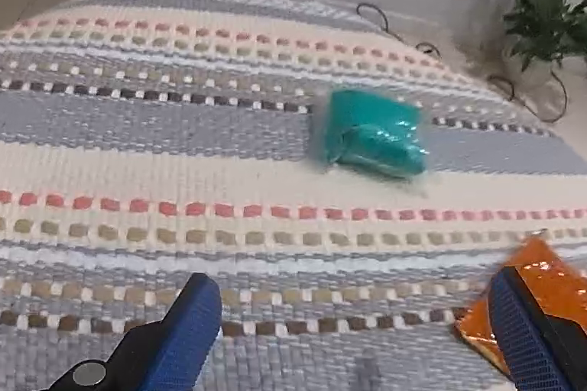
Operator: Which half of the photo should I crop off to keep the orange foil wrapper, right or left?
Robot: left
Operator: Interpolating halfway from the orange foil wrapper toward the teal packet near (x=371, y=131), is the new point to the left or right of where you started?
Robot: left
